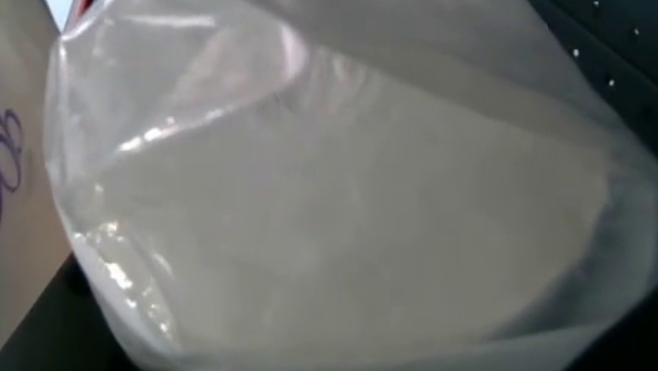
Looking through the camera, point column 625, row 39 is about 25.3 cm away.
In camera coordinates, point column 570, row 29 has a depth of 28.3 cm.
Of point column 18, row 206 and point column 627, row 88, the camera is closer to point column 18, row 206.
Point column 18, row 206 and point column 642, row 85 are 27.3 cm apart.
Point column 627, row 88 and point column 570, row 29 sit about 4.6 cm from each other.
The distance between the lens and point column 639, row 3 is 24.0 cm.
